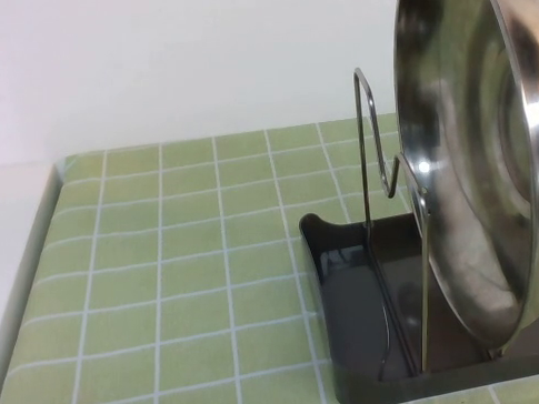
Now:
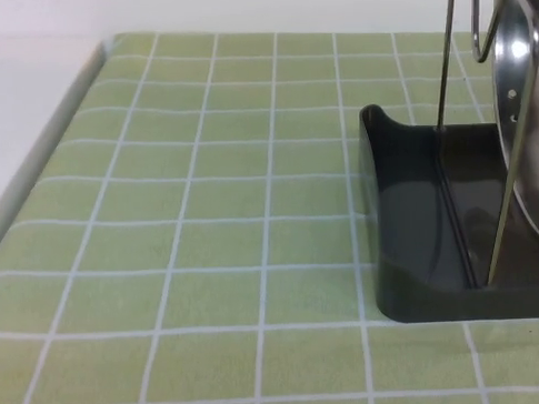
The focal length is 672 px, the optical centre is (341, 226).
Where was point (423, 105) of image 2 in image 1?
[353, 195]
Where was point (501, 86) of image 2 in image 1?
[414, 192]
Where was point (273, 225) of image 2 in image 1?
[239, 335]
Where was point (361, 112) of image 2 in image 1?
[300, 222]
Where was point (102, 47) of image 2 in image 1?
[56, 170]
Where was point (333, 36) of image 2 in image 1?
[265, 132]
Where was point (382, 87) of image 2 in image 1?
[315, 180]
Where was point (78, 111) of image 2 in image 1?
[46, 244]
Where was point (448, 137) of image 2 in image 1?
[376, 228]
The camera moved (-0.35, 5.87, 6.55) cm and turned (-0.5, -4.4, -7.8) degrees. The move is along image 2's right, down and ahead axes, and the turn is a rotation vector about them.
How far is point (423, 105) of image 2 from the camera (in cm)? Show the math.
Same point in image 1: (353, 195)
Lens distortion: small
With the camera's turn undone = (353, 195) rotated by (0.5, 4.4, 7.8) degrees = (409, 194)
Disparity in y = 194 − 105 = 89 px
Pixels from centre = 194 − 226 = -32 px
Depth = (focal length × move down − pixels from centre × move ahead) ÷ disparity = (672 × 5.87 − (-32) × 6.55) ÷ 89 = (3944.64 − (-209.6)) ÷ 89 = 4154.24 ÷ 89 = 46.7 cm
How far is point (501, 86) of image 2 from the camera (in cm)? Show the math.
Same point in image 1: (414, 192)
Lens distortion: small
With the camera's turn undone = (414, 192) rotated by (0.5, 4.4, 7.8) degrees = (471, 200)
Disparity in y = 200 − 86 = 114 px
Pixels from centre = 200 − 226 = -26 px
Depth = (focal length × move down − pixels from centre × move ahead) ÷ disparity = (672 × 5.87 − (-26) × 6.55) ÷ 114 = (3944.64 − (-170.3)) ÷ 114 = 4114.94 ÷ 114 = 36.1 cm
